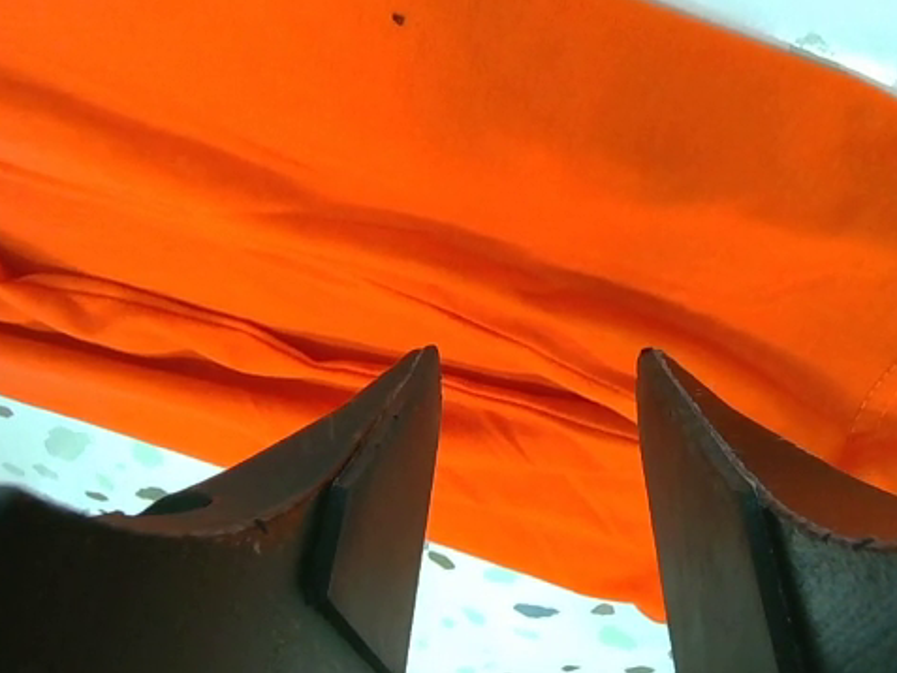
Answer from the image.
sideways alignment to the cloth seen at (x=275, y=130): 6.6 cm to the left
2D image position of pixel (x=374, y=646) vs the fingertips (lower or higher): lower
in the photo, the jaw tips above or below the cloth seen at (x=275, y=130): below
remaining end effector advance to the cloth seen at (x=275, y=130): 6.6 cm
